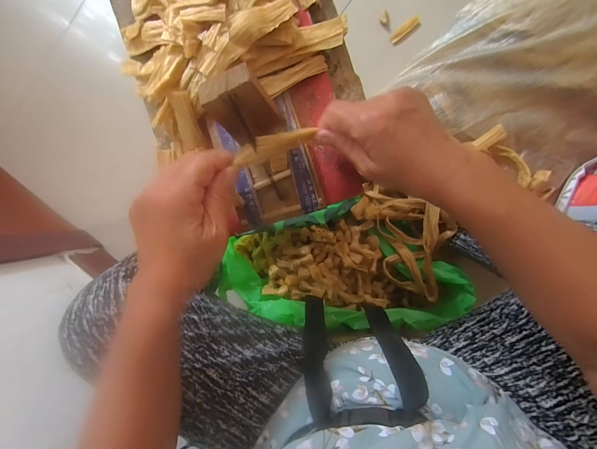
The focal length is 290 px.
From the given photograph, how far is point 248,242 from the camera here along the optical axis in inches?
24.28

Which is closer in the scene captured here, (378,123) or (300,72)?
(378,123)

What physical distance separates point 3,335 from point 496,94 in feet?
3.10

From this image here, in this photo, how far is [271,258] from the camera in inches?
23.11

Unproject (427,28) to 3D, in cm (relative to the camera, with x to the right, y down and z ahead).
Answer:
(30.0, -45.6, 67.3)

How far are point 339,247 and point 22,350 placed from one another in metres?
0.56

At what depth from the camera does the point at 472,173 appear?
0.21m

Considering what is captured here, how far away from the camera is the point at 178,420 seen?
27.5cm

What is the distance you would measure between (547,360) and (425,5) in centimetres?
74.9

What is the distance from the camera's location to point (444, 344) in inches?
16.06

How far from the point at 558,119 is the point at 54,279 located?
1.05 metres

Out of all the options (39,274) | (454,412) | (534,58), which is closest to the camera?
(454,412)

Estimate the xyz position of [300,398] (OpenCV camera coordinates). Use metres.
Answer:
(0.002, 0.194, 0.321)

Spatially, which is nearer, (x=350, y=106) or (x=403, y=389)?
(x=350, y=106)

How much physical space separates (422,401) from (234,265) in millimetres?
355

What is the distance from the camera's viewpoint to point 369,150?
0.736 feet

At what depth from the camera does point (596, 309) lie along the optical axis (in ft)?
0.65

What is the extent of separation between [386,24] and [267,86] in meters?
0.60

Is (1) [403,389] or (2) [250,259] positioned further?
(2) [250,259]

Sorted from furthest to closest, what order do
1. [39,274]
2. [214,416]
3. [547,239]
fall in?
[39,274] → [214,416] → [547,239]

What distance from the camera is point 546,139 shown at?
21.08 inches

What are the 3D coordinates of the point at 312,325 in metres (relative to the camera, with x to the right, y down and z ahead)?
(0.021, 0.151, 0.430)

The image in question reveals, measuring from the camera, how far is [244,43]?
9.66 inches
